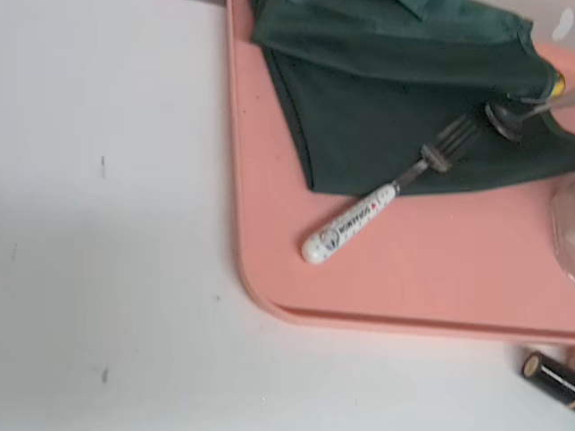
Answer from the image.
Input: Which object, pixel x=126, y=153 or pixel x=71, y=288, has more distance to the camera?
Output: pixel x=126, y=153
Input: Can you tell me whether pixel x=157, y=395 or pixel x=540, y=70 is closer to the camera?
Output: pixel x=157, y=395
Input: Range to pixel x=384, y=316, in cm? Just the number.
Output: 35.4
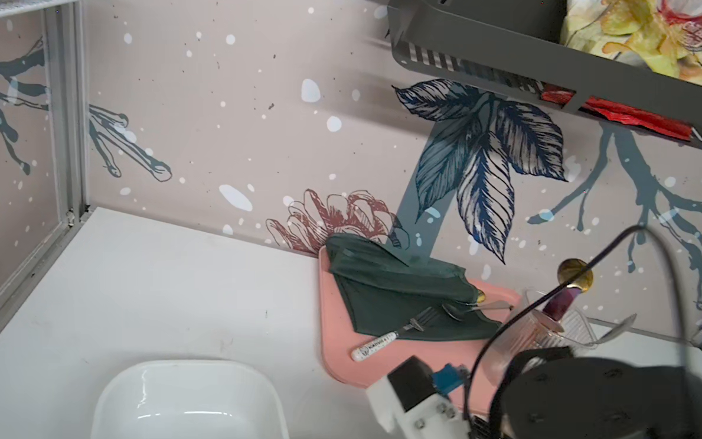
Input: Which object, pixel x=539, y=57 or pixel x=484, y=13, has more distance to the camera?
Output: pixel x=484, y=13
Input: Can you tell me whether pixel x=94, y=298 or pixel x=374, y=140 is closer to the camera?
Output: pixel x=94, y=298
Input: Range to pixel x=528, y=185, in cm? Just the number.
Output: 74.6
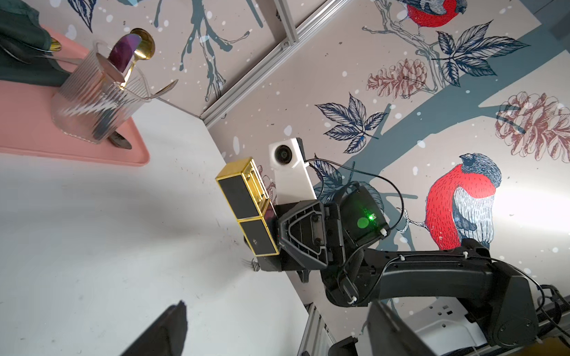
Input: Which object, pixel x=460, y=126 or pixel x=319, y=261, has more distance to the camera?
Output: pixel x=460, y=126
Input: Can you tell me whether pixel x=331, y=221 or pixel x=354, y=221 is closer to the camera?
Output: pixel x=331, y=221
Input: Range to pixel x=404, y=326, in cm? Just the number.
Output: 7.8
